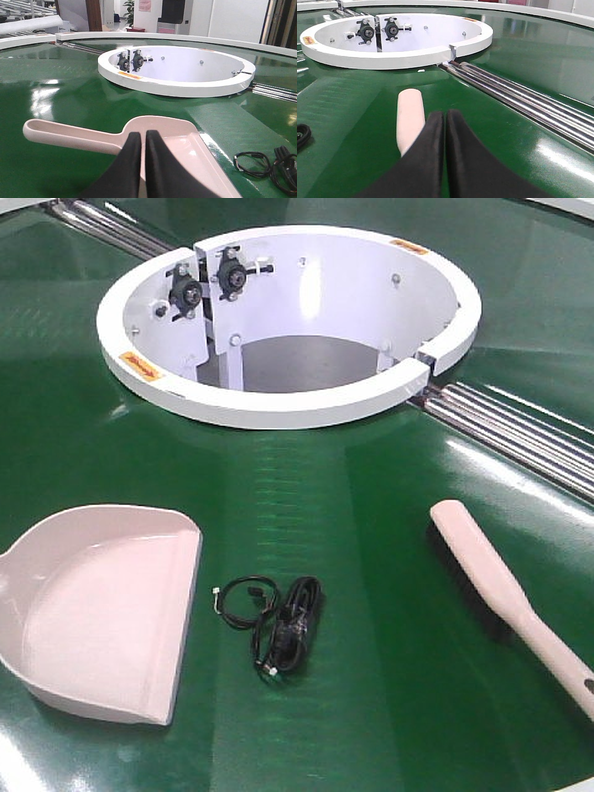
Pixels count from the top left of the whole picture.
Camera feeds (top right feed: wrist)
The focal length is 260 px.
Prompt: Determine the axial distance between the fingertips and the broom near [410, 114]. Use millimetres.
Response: 213

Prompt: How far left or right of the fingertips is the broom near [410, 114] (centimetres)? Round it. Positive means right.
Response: -4

